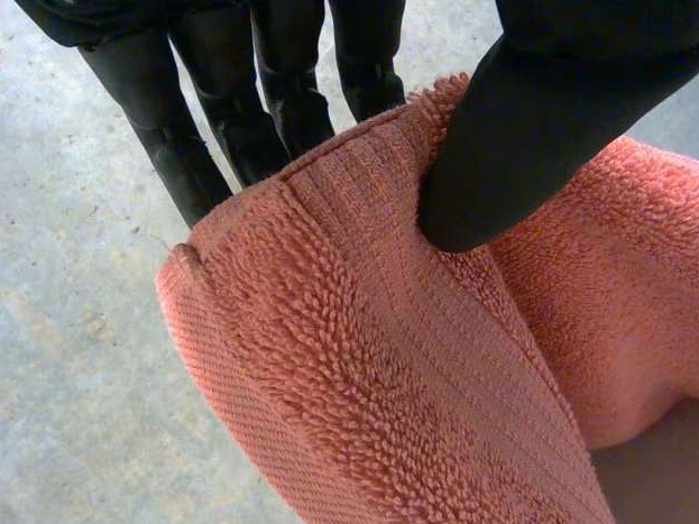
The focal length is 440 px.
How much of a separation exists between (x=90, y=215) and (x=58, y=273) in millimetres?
87

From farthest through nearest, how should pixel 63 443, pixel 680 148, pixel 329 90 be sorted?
pixel 680 148 > pixel 329 90 > pixel 63 443

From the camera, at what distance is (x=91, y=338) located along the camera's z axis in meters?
0.58

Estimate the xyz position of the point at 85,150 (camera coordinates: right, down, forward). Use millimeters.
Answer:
(-371, -156, 615)

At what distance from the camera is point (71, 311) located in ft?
1.90

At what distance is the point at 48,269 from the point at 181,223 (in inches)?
7.02

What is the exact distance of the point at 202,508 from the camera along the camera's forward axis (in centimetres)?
59.3

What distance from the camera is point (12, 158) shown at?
1.919 ft

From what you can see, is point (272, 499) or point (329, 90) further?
point (329, 90)

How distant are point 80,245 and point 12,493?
315mm

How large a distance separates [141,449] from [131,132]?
444 mm

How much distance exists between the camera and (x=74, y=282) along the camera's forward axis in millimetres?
586

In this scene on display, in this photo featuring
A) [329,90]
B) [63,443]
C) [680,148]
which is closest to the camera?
[63,443]

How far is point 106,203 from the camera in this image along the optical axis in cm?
61.3

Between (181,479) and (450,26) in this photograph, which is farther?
(450,26)

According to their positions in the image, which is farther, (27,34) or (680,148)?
(680,148)

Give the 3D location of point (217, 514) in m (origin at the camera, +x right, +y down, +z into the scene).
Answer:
(-0.181, 0.346, 0.597)

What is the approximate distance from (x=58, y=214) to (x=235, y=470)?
0.43 meters

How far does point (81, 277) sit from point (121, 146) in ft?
0.64

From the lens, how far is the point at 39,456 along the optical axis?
54.6cm

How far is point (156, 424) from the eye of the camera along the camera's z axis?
591mm

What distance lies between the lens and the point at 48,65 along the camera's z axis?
24.26 inches

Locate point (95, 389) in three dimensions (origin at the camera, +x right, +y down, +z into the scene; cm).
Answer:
(-33.5, 16.9, 57.5)
